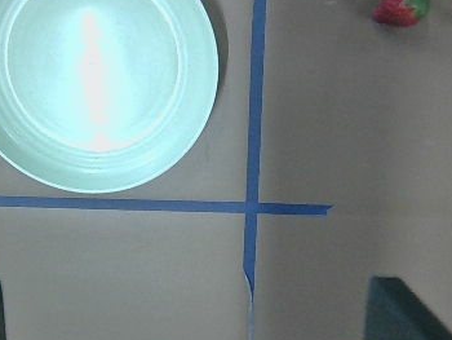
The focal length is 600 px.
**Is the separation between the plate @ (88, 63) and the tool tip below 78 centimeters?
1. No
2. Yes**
2

